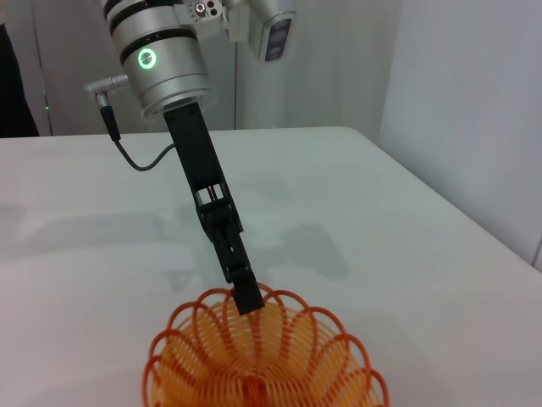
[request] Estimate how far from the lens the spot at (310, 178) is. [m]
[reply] 0.71 m
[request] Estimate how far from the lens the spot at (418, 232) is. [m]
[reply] 0.61 m
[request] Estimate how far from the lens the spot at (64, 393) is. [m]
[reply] 0.36 m
